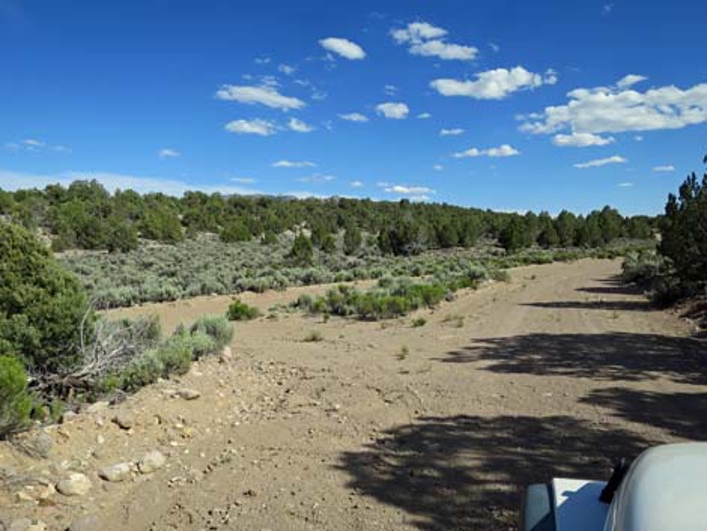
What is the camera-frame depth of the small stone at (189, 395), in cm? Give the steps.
Opposite edges: (175, 391), (200, 396)
Physical size across the line of sight ≈ 34.3 cm
Size in pixels = √((200 - 175)² + (396 - 391)²) = 25 px
Focal length ≈ 550 px
Depth = focal length · physical size / size in pixels = 550 · 34.3 / 25 = 754.6 cm
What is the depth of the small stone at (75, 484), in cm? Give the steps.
Opposite edges: (56, 484), (91, 484)
Physical size across the line of sight ≈ 32.5 cm
Size in pixels = 91 - 56 = 35 px
Depth = focal length · physical size / size in pixels = 550 · 32.5 / 35 = 510.7 cm
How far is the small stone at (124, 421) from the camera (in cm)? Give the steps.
Opposite edges: (112, 421), (134, 421)
Physical size across the line of sight ≈ 24.9 cm
Size in pixels = 134 - 112 = 22 px
Depth = focal length · physical size / size in pixels = 550 · 24.9 / 22 = 622.5 cm
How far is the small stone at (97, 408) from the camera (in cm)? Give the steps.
Opposite edges: (84, 411), (109, 403)
Physical size across the line of sight ≈ 31.5 cm
Size in pixels = √((109 - 84)² + (411 - 403)²) = 26 px
Depth = focal length · physical size / size in pixels = 550 · 31.5 / 26 = 666.3 cm
